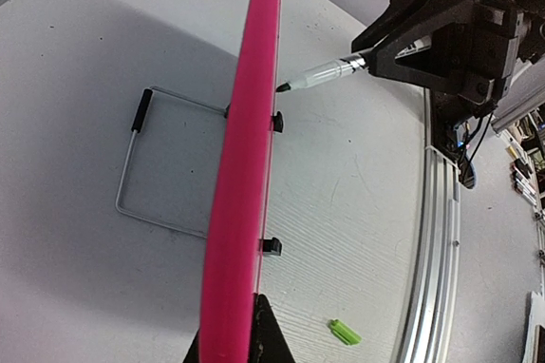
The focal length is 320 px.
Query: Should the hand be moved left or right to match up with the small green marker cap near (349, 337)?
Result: right
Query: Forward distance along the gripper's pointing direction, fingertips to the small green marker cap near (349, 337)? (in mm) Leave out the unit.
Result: 118
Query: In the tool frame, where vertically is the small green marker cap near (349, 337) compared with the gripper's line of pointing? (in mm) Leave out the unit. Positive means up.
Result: -242
